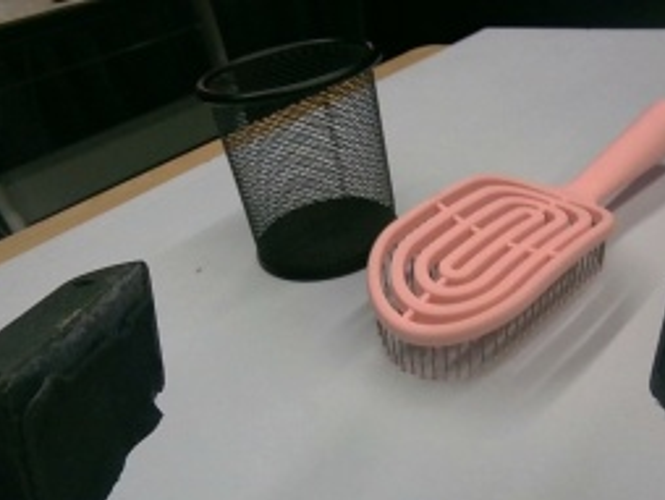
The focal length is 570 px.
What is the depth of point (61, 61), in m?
1.62
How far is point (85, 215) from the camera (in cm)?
46.8
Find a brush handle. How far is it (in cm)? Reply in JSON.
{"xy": [658, 134], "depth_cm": 30.3}
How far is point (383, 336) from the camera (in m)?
0.25
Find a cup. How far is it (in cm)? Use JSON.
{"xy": [291, 98], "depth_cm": 24.5}
